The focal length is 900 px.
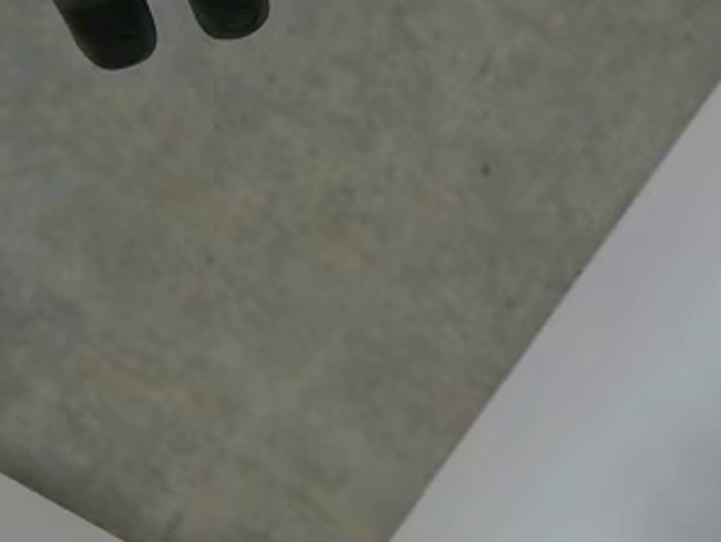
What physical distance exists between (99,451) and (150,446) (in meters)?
0.03

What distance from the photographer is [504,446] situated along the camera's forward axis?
577 mm

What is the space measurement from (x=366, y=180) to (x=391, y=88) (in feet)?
0.21

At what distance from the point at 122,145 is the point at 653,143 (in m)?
0.36

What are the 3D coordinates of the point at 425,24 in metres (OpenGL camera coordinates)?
(0.046, 0.166, -0.617)

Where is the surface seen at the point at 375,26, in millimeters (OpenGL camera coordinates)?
(12, 163, -616)

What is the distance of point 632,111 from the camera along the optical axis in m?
0.62

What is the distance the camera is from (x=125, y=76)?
0.62 meters

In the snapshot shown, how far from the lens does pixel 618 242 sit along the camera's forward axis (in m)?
0.61

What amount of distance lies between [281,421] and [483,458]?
0.492 ft

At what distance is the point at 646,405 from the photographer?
0.44m

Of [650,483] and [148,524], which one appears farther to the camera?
[148,524]

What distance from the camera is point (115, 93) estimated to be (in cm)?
62.1

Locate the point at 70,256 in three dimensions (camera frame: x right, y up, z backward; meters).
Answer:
(-0.189, 0.009, -0.636)

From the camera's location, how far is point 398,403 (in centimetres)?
65.2

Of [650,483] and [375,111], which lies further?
[375,111]

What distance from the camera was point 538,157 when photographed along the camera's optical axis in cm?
62.8

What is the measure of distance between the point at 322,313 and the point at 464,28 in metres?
0.22

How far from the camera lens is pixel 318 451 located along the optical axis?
0.66m

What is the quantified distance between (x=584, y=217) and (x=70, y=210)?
13.69 inches
